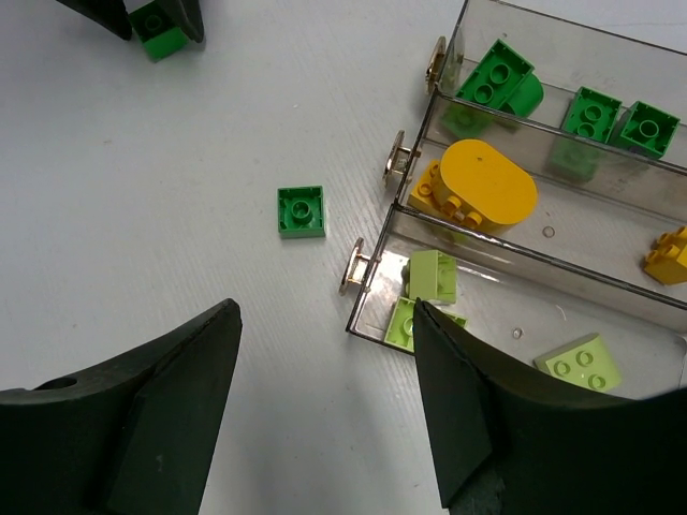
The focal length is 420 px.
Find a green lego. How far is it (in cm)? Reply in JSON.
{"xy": [298, 204], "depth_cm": 29.8}
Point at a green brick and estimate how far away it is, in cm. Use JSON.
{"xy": [161, 37], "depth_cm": 32.7}
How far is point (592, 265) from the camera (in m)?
0.300
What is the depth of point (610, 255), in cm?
30.1
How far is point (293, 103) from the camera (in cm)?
33.3
